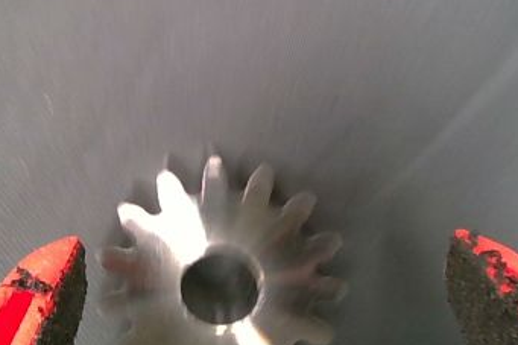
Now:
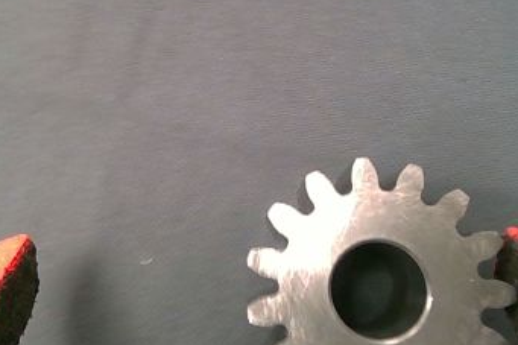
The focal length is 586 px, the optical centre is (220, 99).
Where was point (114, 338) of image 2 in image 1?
out of view
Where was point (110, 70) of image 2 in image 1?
out of view
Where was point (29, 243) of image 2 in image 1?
on the gripper
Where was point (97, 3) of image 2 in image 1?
out of view
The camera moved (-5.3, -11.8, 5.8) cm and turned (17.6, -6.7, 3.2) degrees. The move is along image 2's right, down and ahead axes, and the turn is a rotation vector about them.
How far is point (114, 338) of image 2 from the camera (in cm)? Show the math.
In image 1: out of view, so can't triangulate
Depth by eye ≈ 11.6 cm
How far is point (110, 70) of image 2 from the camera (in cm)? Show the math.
In image 1: out of view, so can't triangulate
Depth by eye ≈ 12.8 cm
